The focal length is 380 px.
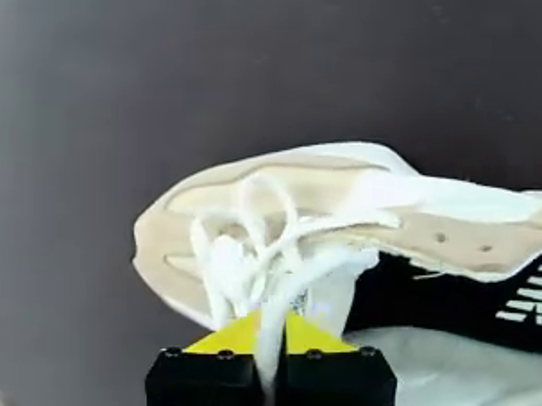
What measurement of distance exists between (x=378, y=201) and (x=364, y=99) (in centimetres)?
8.4

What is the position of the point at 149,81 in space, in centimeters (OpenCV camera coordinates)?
(-8.9, -8.7, 25.5)

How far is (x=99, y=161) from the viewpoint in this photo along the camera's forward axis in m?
0.283

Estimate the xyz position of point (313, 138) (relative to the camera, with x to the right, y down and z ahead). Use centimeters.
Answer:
(2.5, -3.7, 21.7)

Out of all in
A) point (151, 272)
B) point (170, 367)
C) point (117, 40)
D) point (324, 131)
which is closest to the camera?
point (170, 367)

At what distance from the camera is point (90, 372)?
1.070ft

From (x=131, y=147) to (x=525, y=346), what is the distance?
0.282 metres

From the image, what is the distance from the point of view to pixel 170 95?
9.82 inches

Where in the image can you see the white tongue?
[321,296]

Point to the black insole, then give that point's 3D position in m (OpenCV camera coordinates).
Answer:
[507, 296], at (0.110, 0.046, 0.149)

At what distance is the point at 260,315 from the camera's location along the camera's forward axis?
0.363ft

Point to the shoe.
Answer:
(419, 251)

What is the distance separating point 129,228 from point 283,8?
0.194 metres

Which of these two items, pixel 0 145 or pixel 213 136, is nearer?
pixel 213 136

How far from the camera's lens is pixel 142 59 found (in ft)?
0.839

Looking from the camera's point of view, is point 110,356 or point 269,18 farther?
point 110,356

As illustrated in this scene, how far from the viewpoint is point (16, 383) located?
16.09 inches

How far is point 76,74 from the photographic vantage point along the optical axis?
285 mm

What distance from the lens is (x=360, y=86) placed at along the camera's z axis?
0.202 meters

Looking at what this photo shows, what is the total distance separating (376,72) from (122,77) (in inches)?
7.42
